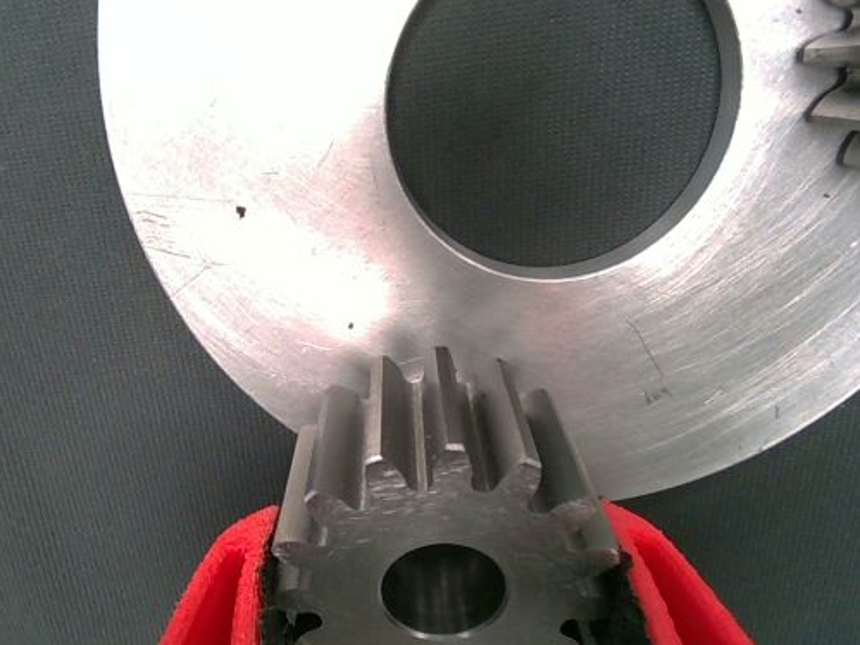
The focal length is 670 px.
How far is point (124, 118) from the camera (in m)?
0.10
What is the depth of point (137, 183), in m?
0.10
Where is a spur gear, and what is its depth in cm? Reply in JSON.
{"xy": [443, 537], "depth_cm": 7.7}
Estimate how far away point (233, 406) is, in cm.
12.4
